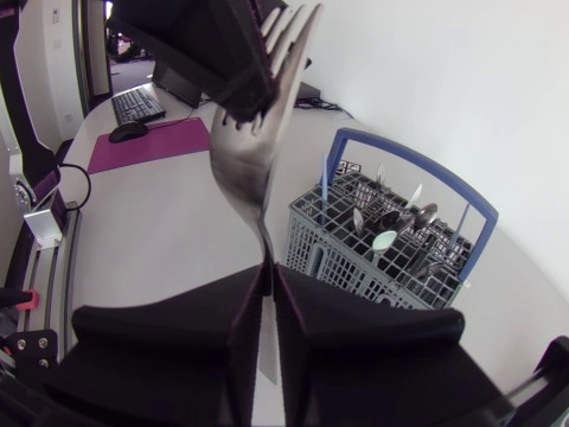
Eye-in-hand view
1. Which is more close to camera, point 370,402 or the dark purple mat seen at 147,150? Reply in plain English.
Point 370,402 is closest.
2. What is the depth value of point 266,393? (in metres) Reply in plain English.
Approximately 0.256 metres.
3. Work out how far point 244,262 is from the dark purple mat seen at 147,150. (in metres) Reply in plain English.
My estimate is 0.447 metres.
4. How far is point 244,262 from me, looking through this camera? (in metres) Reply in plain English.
It's about 0.403 metres away.
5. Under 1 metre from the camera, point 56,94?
No.
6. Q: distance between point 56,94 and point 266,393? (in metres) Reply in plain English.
Close to 2.982 metres.
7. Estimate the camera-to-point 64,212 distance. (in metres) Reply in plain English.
About 0.355 metres from the camera.
